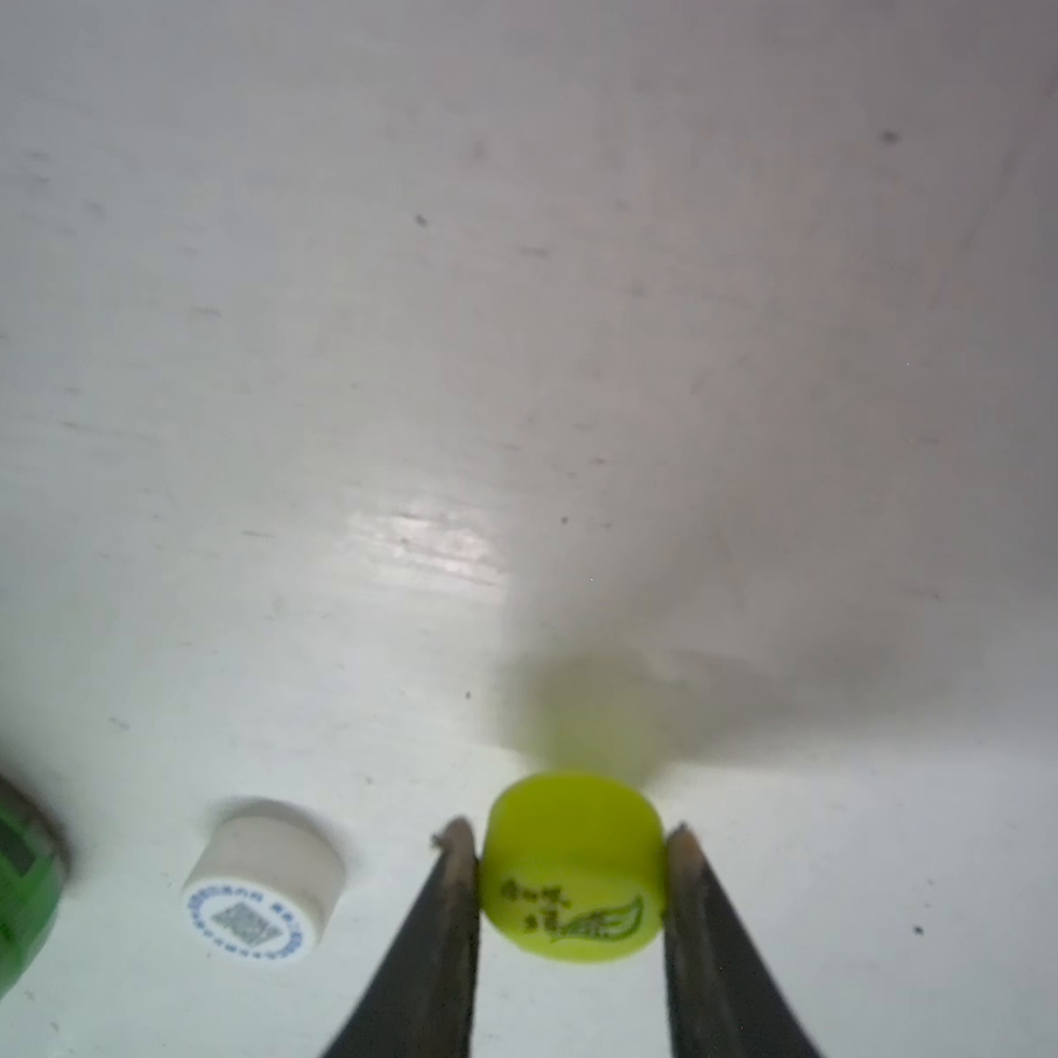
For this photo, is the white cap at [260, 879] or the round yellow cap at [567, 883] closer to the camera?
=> The round yellow cap.
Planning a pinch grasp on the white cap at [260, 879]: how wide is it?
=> Roughly 2.9 cm.
